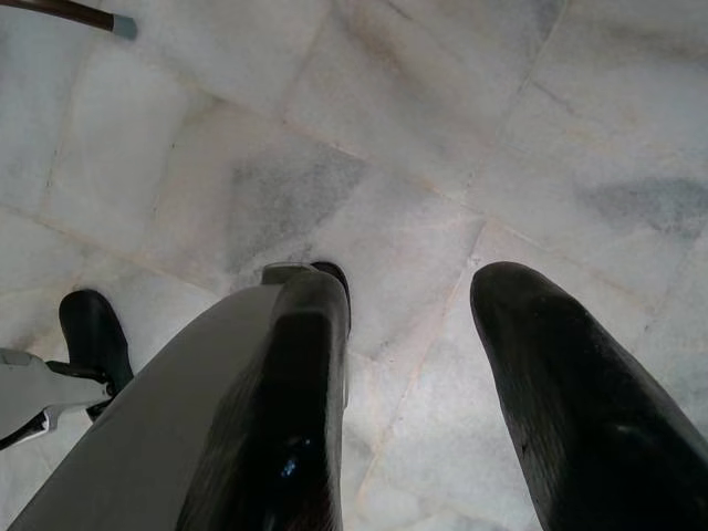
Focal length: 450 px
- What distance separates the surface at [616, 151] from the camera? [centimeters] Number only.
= 61.9
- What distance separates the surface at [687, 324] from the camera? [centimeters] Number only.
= 63.7
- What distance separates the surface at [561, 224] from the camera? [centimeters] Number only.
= 62.3
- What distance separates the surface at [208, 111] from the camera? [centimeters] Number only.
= 61.2
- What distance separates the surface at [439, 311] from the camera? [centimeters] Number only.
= 62.8
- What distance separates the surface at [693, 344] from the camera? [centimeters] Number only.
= 63.9
